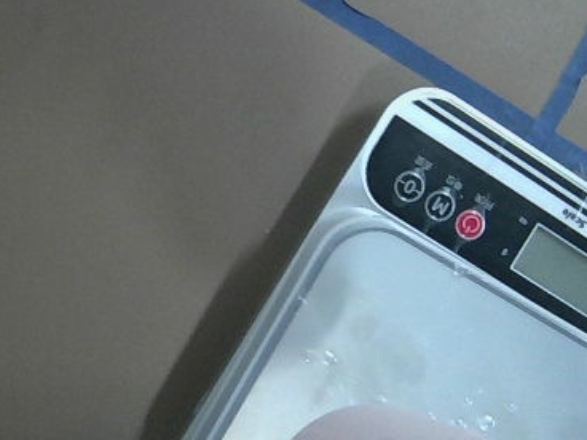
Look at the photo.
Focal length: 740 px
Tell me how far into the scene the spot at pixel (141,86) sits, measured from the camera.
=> The depth is 28.2 cm.
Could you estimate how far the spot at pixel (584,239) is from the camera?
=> I'd say 30.7 cm.
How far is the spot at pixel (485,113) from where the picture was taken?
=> Close to 31.2 cm.
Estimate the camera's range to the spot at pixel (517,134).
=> 31.7 cm from the camera.
